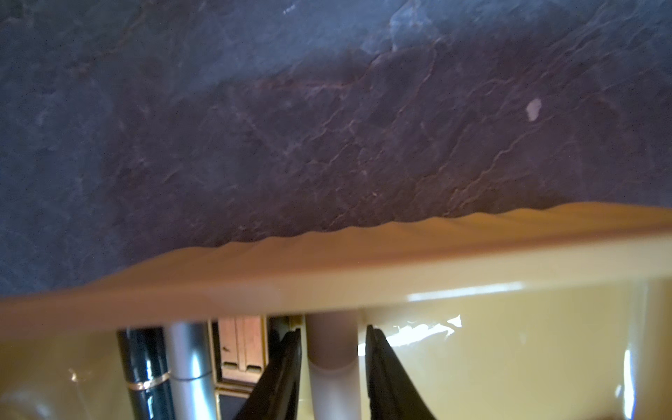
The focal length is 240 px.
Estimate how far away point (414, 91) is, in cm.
9.0
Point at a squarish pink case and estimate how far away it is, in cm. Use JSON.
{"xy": [242, 345], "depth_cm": 8.3}
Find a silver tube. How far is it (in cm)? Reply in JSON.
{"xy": [189, 363], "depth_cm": 8.6}
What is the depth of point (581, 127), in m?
0.09
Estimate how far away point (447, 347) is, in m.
0.11
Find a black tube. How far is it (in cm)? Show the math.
Pixel: (145, 363)
Opposite edges: (125, 378), (168, 372)
Apparent size = √((168 - 125)² + (378 - 372)²) = 43 px
True size ≈ 1.6 cm
Depth = focal length · true size / apparent size = 240 · 1.6 / 43 = 8.9 cm
